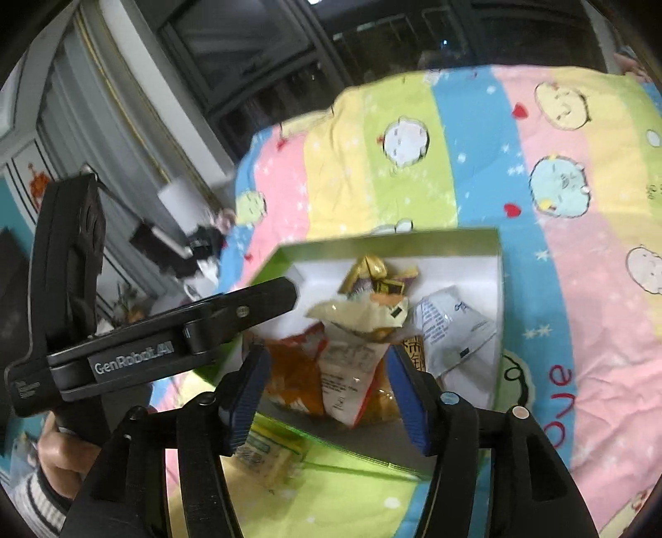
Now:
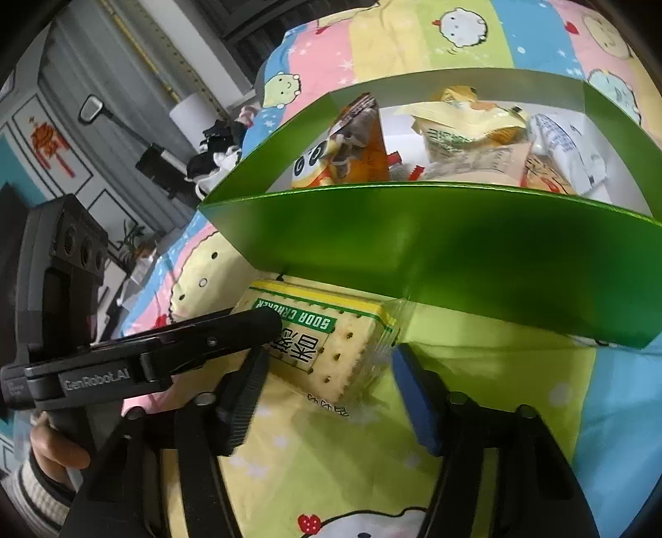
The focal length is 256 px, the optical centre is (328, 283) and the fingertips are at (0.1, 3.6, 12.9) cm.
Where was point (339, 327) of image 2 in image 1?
[272, 452]
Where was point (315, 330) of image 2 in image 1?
[260, 450]
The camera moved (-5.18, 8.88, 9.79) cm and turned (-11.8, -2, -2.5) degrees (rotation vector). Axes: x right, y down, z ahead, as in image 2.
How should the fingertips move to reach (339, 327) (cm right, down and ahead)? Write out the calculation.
Match in image 1: (272, 452)
Lens distortion: too large to triangulate
Estimated depth: about 12.0 cm
Right of the camera = (x - centre x) * depth / focal length = (339 - 328) * 12.0 / 256 = 0.5 cm
Down from the camera = (y - centre y) * depth / focal length = (327 - 283) * 12.0 / 256 = 2.1 cm
Offset = (right, down, depth) - fingertips = (0.5, 2.1, 12.0) - (0.1, 3.6, 12.9) = (0.4, -1.5, -0.9) cm
Would closing now pinch that exact spot? maybe
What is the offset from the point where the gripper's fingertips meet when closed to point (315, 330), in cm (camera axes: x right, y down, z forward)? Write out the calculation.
Match in image 1: (260, 450)
Lens distortion: too large to triangulate
Estimated depth: about 12.4 cm
Right of the camera = (x - centre x) * depth / focal length = (315 - 328) * 12.4 / 256 = -0.6 cm
Down from the camera = (y - centre y) * depth / focal length = (330 - 283) * 12.4 / 256 = 2.3 cm
Offset = (right, down, depth) - fingertips = (-0.6, 2.3, 12.4) - (0.1, 3.6, 12.9) = (-0.7, -1.3, -0.5) cm
Would closing now pinch that exact spot? maybe
